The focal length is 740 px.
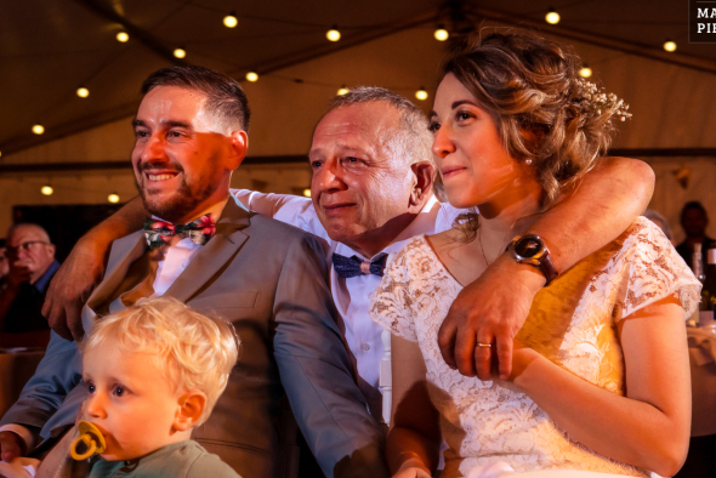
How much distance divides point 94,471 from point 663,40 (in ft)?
32.6

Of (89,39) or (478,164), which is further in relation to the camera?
(89,39)

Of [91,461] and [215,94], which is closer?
[91,461]

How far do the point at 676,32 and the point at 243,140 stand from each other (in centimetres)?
872

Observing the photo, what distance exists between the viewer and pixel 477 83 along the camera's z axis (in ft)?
4.88

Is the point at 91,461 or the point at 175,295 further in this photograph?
the point at 175,295

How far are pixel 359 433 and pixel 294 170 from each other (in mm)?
9717

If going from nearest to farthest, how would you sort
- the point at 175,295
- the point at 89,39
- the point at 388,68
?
the point at 175,295
the point at 89,39
the point at 388,68

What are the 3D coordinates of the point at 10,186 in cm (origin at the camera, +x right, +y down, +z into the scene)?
(-552, -84, 1166)

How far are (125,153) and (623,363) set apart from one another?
10.9 metres

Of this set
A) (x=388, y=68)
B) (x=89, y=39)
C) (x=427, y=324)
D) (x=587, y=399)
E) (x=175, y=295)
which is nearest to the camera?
(x=587, y=399)

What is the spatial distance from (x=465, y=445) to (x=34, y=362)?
9.03 feet

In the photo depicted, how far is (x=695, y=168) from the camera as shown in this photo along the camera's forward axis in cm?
997

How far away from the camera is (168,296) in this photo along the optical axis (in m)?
1.72

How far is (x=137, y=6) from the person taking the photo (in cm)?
832

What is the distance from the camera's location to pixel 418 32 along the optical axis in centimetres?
1088

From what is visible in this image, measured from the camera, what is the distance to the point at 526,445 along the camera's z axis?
1.37m

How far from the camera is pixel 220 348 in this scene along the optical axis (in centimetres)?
143

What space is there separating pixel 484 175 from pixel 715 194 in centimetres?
949

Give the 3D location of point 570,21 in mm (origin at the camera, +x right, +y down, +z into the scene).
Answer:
(2818, -2882, 9793)

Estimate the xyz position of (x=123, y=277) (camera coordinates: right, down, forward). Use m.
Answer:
(-0.63, 0.10, 1.98)

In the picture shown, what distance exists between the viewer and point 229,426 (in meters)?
1.74

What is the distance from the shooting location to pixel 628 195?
1.46m
